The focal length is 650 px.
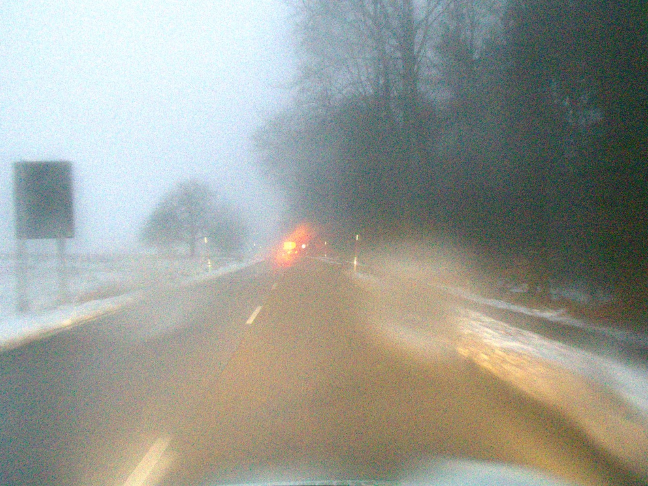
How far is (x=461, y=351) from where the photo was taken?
391 inches

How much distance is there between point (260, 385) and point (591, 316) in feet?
35.0

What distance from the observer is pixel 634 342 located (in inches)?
454

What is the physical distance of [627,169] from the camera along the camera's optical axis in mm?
12905

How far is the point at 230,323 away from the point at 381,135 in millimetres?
22310

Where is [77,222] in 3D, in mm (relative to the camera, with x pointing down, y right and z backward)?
(-522, -6648, -17603)

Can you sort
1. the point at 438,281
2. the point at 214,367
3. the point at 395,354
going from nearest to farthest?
the point at 214,367 → the point at 395,354 → the point at 438,281

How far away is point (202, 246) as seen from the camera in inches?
1566

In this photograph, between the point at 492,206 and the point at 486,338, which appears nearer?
the point at 486,338

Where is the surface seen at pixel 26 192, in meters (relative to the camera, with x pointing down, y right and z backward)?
(-1.31, -8.01, -17.50)

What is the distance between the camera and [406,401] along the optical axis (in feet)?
22.0

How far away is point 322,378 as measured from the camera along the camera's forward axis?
7924mm

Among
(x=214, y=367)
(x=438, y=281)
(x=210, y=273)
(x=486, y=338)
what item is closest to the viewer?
(x=214, y=367)

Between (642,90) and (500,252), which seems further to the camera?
(500,252)

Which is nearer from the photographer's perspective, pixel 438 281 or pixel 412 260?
pixel 438 281

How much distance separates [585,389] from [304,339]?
5630mm

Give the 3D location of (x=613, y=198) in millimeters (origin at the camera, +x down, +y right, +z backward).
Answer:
(-885, 6047, -13730)

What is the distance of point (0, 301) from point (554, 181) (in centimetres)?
1435

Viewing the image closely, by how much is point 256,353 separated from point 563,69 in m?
7.20

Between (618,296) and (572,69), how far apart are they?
188 inches

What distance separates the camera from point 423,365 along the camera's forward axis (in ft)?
29.2

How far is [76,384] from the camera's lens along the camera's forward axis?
7.37 m

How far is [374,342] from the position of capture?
11.2m
